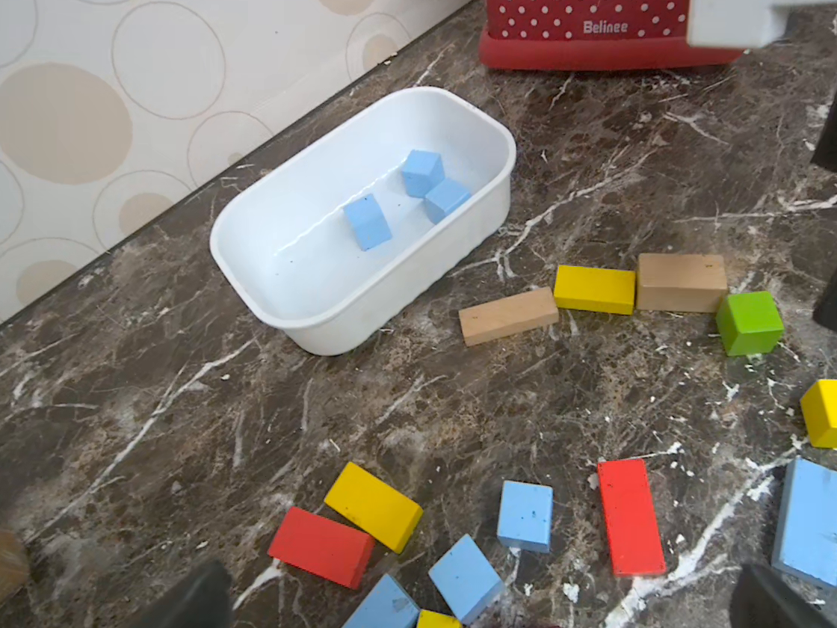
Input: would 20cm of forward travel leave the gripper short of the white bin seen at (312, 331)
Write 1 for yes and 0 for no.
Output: 1
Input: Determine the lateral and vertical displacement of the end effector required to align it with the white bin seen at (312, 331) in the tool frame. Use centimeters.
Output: 12.0cm left / 8.8cm down.
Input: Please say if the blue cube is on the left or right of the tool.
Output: Left.
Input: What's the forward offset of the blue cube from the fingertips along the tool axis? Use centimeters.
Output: 12.2cm.
